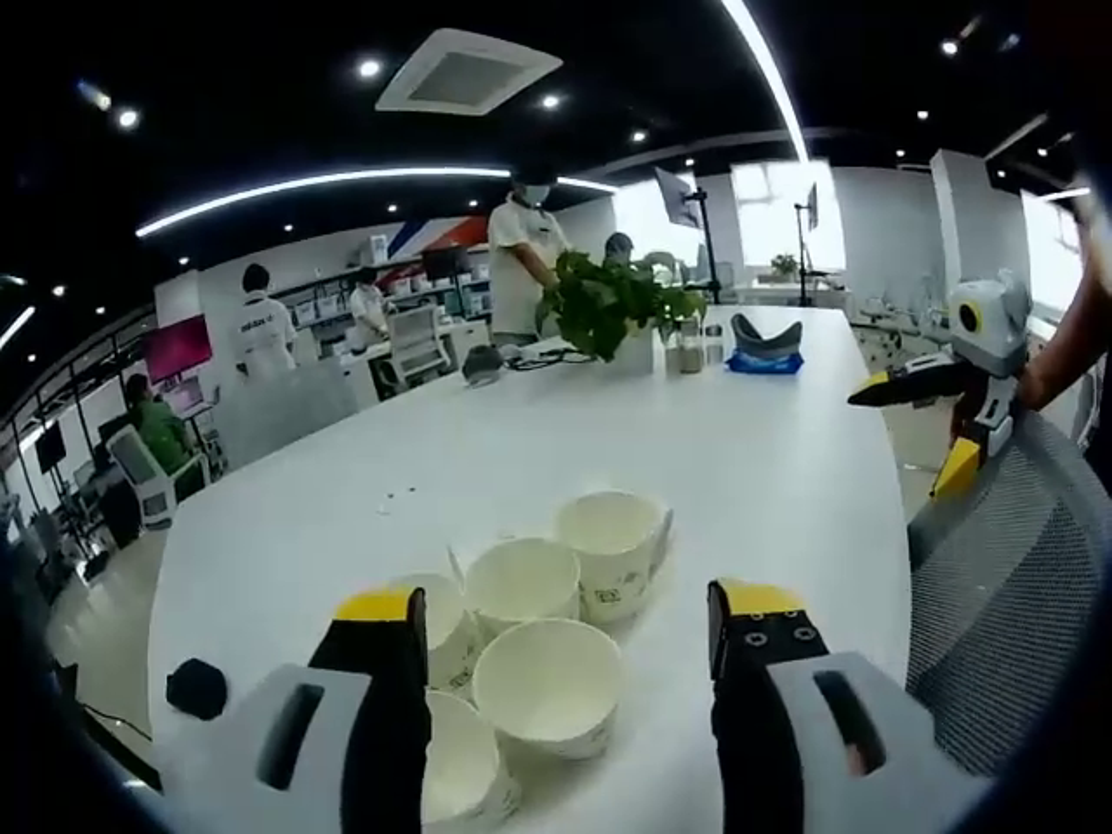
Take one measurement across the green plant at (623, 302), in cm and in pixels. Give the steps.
Actual size: about 22.0 cm
Edges: (600, 357), (639, 267)
Size in pixels = sqrt((639 - 600)^2 + (357 - 267)^2) = 98 px
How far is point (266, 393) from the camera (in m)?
0.784
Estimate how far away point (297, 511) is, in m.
0.476
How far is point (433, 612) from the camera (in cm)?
18.7
